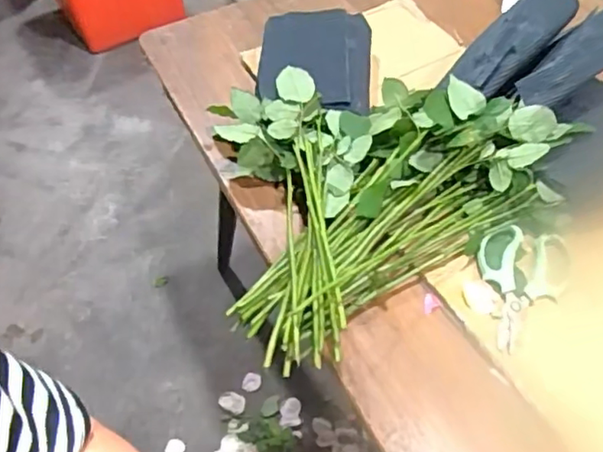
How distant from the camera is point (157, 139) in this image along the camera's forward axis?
193.1 cm

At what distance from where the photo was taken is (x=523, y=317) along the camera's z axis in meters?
0.62

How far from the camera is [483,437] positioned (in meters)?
0.55

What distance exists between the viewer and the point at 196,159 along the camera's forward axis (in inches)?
72.51

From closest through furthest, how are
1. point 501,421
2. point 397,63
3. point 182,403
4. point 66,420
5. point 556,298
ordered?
point 66,420 < point 501,421 < point 556,298 < point 397,63 < point 182,403

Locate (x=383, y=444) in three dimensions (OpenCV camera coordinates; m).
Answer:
(0.077, 0.207, 0.565)

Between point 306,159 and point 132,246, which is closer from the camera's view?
point 306,159

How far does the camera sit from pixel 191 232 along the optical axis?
1.64 metres

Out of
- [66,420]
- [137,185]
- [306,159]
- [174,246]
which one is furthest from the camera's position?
[137,185]

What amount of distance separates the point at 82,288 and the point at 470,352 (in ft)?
4.14

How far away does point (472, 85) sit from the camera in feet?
2.32

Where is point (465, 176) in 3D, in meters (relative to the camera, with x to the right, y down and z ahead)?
(0.197, -0.059, 0.710)

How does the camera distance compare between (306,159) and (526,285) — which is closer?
(526,285)

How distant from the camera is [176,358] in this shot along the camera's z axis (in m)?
1.47

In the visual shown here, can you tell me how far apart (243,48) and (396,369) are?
642 millimetres

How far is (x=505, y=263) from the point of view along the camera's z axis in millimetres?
661

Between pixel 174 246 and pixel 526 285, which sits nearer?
pixel 526 285

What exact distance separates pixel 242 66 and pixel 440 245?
46.8cm

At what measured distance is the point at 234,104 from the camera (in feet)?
2.65

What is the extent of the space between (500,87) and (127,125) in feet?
4.96

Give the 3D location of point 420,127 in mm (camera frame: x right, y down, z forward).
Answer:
(141, -117, 707)

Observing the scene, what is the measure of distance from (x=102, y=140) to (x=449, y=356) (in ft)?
5.68

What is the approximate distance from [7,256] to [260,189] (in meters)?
1.40
